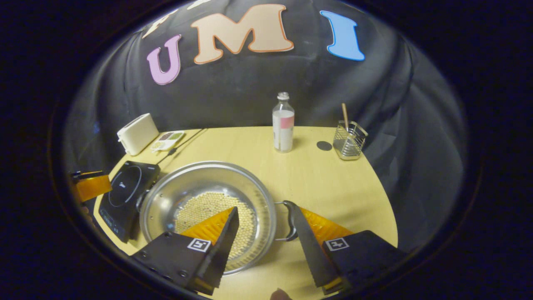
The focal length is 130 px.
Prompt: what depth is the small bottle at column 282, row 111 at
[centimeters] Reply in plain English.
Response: The distance between the lens and the small bottle at column 282, row 111 is 34.0 centimeters.

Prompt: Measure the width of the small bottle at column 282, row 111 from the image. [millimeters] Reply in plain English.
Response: The small bottle at column 282, row 111 measures 58 millimeters across.

